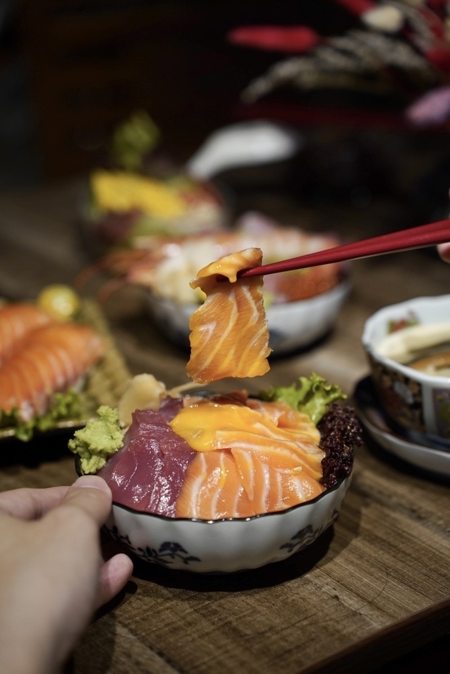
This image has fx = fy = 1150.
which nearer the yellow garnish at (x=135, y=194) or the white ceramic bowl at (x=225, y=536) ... the white ceramic bowl
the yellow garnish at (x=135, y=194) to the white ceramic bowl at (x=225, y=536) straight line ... 52.4 cm
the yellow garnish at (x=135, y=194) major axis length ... 8.2 cm
